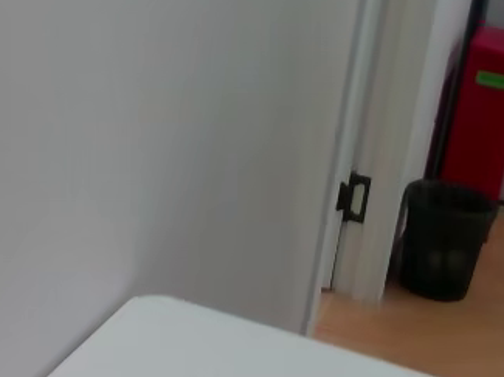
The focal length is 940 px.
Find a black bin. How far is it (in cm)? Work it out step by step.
Location: (448, 238)
Edges: (417, 295), (458, 183)
Span in the image = sqrt((458 - 417)^2 + (295 - 183)^2) = 119 px
Physical span: about 30.4 cm
Depth = focal length * physical span / span in the image = 940 * 30.4 / 119 = 240.1 cm
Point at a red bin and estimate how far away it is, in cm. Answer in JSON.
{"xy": [489, 114], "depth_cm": 269.5}
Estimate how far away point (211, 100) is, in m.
0.82
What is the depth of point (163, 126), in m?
0.73
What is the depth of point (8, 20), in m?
0.50
